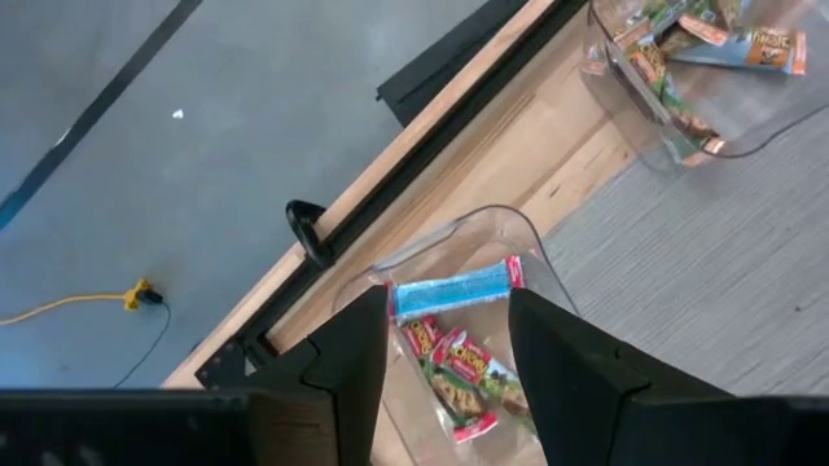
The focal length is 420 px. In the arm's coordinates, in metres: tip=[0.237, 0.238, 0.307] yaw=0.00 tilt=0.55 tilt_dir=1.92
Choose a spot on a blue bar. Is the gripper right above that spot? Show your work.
Blue bar: pixel (451, 290)
Spot straight below the gripper: (495, 309)
Error right in the image ≈ -0.038 m
Error up in the image ≈ 0.017 m
Image right, in the arm's axes = (cos(yaw), sin(yaw)) = (cos(0.00), sin(0.00)) = (1.000, 0.000)
Image up, in the arm's axes = (-sin(yaw), cos(yaw)) = (0.000, 1.000)
Move = error right * image right + error up * image up = -0.038 * (1.000, 0.000) + 0.017 * (0.000, 1.000) = (-0.038, 0.017) m
Target = tip + move = (0.237, 0.238) + (-0.038, 0.017) = (0.199, 0.255) m
Distance to move = sqrt((-0.038)^2 + 0.017^2) = 0.042 m
Lined up (within 0.02 m)? 0.042 >= 0.02, so no
